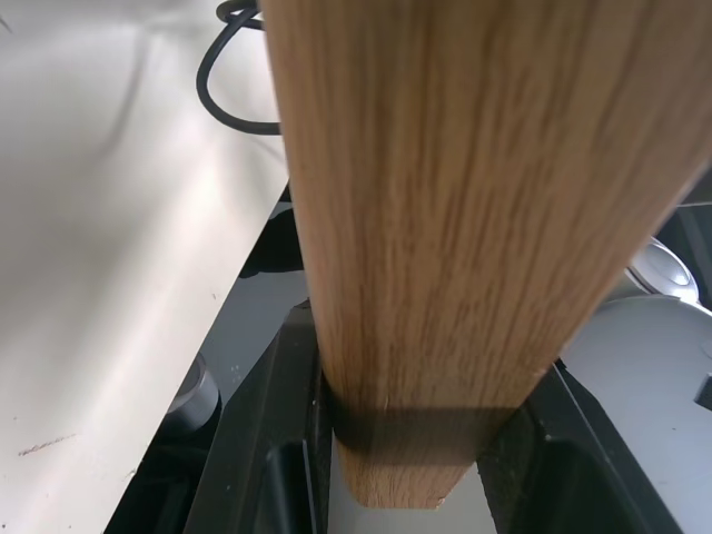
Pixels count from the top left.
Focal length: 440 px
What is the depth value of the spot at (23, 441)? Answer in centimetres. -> 13.6 centimetres
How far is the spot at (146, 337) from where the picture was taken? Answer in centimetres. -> 19.1 centimetres
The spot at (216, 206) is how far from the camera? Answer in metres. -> 0.258 metres
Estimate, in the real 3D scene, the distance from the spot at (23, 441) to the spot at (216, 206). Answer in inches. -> 6.0 inches
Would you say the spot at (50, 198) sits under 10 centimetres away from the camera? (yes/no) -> no
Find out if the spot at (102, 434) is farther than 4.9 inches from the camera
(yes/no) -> yes
